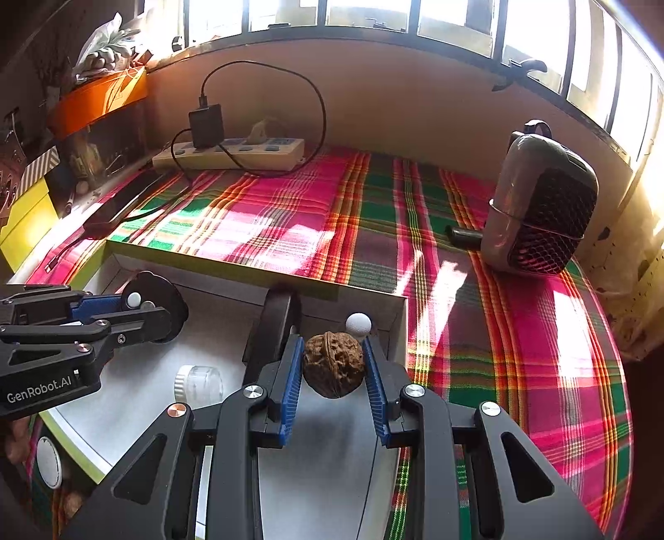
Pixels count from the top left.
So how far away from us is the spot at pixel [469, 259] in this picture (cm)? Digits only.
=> 21.5
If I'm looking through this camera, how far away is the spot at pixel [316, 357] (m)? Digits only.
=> 0.104
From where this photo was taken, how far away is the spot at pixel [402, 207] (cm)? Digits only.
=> 26.7
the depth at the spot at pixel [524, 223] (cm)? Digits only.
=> 15.4
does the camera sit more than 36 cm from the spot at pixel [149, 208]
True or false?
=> False
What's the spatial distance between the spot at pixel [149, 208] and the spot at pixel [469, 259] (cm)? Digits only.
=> 36.3
